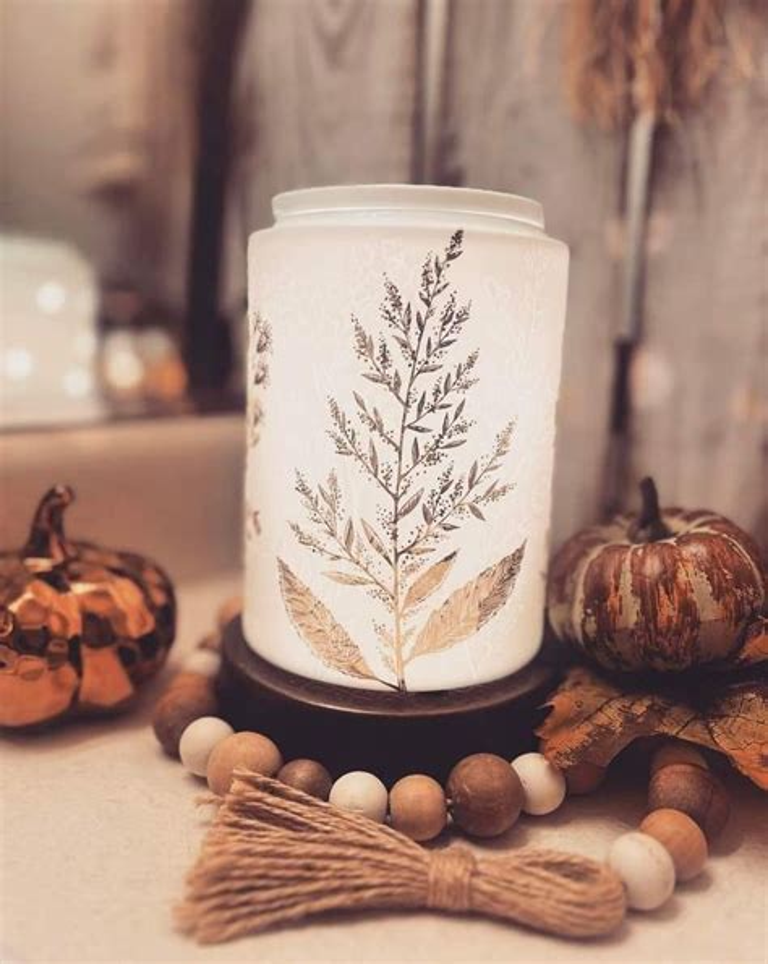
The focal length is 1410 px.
3D dist the wooden bead garland at (x=469, y=791) to the wooden bead at (x=691, y=796):
6.4 centimetres
range the white painted bead at (x=642, y=869) to the jute tassel at (x=371, y=872):
7.2 centimetres
camera range to the jute tassel:
37.8 centimetres
depth reading for the wooden bead garland at (x=469, y=791):
40.6 centimetres
point (x=516, y=360) distance from point (x=328, y=370):
5.7 centimetres
3D dist point (x=499, y=507) to point (x=666, y=716):
8.1 centimetres
